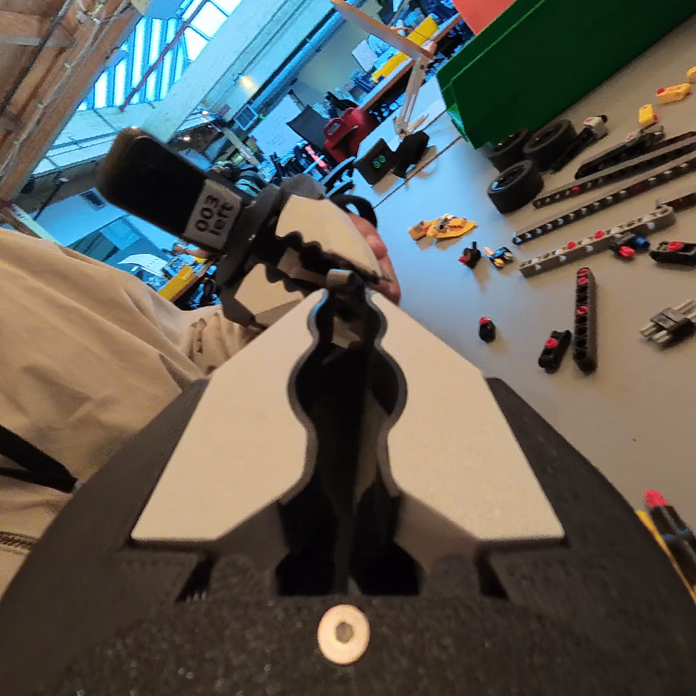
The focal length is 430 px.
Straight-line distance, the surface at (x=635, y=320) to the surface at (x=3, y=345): 39.6 centimetres.
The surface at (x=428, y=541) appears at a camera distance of 6.9 centimetres.
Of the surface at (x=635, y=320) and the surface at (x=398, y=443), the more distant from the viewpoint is the surface at (x=635, y=320).
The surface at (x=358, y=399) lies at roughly 32.2 centimetres from the camera.
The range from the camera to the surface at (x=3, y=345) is 30.6 centimetres.
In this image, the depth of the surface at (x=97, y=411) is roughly 31.4 centimetres.
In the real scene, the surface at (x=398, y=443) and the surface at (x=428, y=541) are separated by 1.7 centimetres, point to point.
